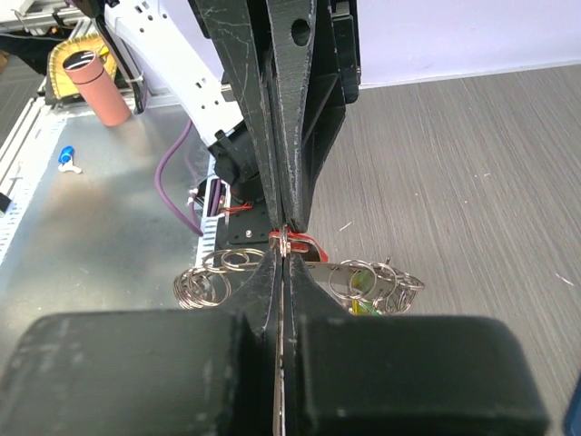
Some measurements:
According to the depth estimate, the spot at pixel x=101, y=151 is 27.1 inches from the camera.
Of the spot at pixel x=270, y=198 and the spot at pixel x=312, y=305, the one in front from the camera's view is the spot at pixel x=312, y=305.
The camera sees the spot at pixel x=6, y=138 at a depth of 29.3 inches.
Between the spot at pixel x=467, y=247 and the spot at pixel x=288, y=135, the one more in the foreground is the spot at pixel x=288, y=135.
